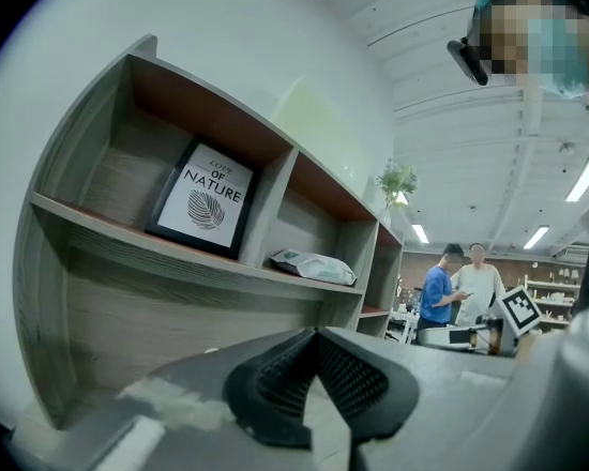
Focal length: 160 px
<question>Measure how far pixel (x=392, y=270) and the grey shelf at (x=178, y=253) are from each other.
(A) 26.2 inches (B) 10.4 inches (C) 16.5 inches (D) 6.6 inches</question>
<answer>A</answer>
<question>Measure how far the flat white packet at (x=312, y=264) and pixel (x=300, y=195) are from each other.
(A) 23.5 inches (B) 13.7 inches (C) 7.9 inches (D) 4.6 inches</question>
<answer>C</answer>
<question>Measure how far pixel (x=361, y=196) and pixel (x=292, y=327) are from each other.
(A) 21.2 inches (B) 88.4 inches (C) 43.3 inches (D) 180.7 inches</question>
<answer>A</answer>
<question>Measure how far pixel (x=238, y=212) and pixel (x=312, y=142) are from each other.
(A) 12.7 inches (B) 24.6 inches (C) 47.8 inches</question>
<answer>A</answer>
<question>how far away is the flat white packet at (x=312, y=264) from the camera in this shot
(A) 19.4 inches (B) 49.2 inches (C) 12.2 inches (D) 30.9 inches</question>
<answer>C</answer>
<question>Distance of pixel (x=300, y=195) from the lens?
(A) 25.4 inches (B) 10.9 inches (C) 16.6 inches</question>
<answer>C</answer>
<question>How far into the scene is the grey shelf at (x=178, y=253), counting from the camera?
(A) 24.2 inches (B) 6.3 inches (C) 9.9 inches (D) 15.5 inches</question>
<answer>B</answer>
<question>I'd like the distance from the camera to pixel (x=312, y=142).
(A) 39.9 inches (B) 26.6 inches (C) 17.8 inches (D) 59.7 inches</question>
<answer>C</answer>
